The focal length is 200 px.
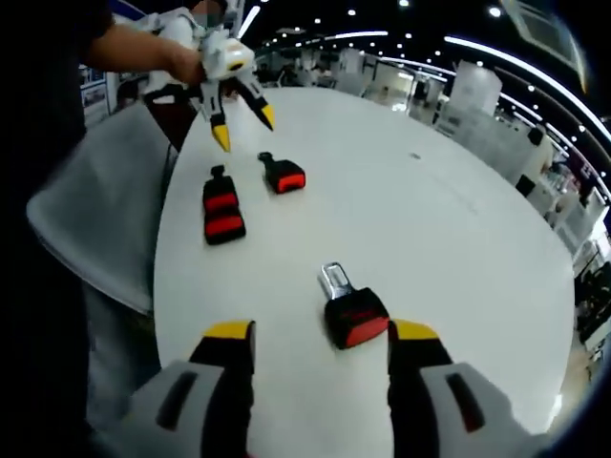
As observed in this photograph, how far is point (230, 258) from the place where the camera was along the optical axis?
221mm

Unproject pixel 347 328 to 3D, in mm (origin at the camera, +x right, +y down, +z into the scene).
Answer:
(28, 77, 149)

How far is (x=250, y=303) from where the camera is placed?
186mm

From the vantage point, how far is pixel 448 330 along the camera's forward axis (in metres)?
0.171

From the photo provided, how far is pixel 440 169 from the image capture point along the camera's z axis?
461mm

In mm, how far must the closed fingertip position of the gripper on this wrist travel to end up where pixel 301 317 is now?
61

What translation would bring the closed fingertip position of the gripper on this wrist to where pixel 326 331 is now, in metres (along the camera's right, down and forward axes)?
(0.010, 0.030, 0.048)

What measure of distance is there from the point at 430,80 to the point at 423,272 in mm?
5415

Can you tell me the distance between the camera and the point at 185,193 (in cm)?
30.0

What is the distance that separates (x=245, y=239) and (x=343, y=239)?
12.2 centimetres

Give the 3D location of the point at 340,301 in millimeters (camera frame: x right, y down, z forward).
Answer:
(25, 59, 167)

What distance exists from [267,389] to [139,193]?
32.9 centimetres

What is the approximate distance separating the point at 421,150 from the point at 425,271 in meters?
0.497

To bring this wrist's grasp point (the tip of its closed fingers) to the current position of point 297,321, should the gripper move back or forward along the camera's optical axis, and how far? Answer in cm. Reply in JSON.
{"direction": "forward", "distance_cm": 5.4}

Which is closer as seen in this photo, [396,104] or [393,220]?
[393,220]

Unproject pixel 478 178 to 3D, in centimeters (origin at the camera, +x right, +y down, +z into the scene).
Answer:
(55.8, -18.3, 48.5)

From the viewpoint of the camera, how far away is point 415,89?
3.536m

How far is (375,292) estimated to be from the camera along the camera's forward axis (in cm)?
20.5

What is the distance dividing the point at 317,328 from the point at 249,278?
0.089 metres

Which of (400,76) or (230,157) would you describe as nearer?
(230,157)

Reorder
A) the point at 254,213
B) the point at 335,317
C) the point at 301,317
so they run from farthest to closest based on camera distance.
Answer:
the point at 254,213, the point at 301,317, the point at 335,317

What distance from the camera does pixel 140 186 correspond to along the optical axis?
0.789 feet

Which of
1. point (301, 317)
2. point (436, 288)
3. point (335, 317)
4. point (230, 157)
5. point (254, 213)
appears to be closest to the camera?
point (335, 317)

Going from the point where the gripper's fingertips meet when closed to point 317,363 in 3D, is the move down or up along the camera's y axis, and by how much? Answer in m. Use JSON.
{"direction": "down", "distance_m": 0.052}

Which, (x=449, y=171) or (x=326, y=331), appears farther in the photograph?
(x=449, y=171)

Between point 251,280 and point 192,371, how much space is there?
15.3 cm

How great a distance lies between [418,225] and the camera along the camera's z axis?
0.286m
